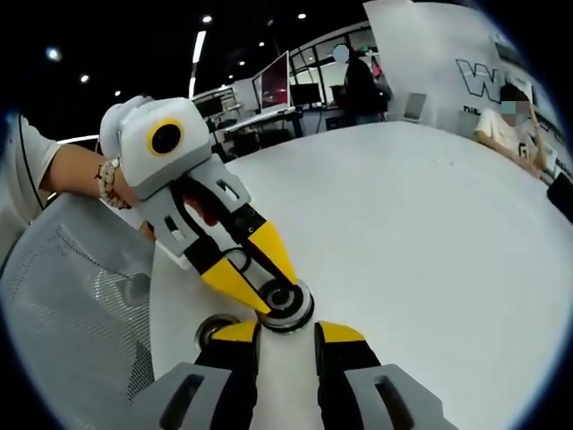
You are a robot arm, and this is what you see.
[request] Give me the direct distance from the spot at pixel (295, 191) to the wheel at (287, 306).
[reply] roughly 195 mm
[request] The spot at pixel (263, 170) and the spot at pixel (338, 291): which of them is farther from the lens?
[reply] the spot at pixel (263, 170)
[request] How far into the scene is the spot at pixel (294, 292), counting from the camera?
[reply] roughly 124 mm
[request] How far does the spot at pixel (319, 166) sit from the spot at pixel (338, 291)?
[reply] roughly 265 mm
